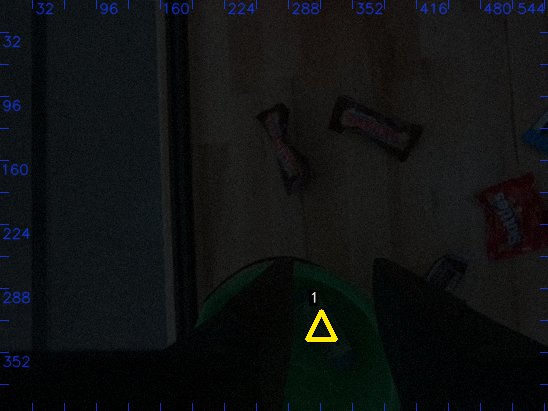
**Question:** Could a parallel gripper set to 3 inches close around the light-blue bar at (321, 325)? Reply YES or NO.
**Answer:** YES

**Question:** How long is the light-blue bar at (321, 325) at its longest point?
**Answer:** 3.5 inches

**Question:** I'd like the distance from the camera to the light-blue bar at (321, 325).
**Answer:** 15.3 inches

